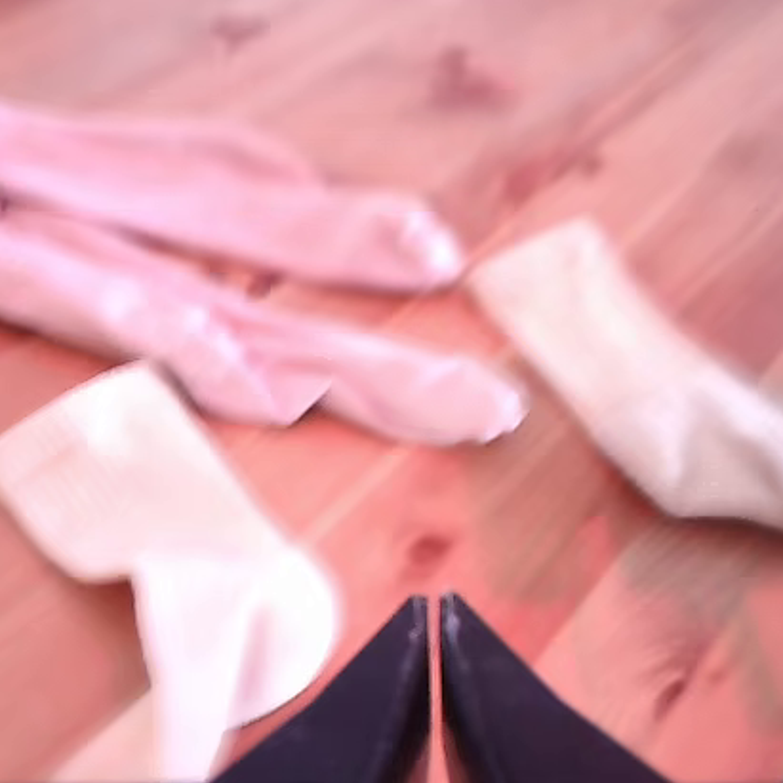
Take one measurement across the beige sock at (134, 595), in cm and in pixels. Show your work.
Physical span ≈ 13.1 cm
Opposite edges: (2, 434), (239, 723)
Span in pixels = sqrt((239 - 2)^2 + (723 - 434)^2) = 374 px
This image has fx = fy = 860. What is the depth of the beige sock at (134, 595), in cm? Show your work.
Depth = focal length * physical span / span in pixels = 860 * 13.1 / 374 = 30.1 cm
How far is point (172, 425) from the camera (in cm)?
31.9
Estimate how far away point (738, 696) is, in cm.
30.3
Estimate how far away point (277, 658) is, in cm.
27.8
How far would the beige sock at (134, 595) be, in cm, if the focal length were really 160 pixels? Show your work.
Depth = focal length * physical span / span in pixels = 160 * 13.1 / 374 = 5.6 cm
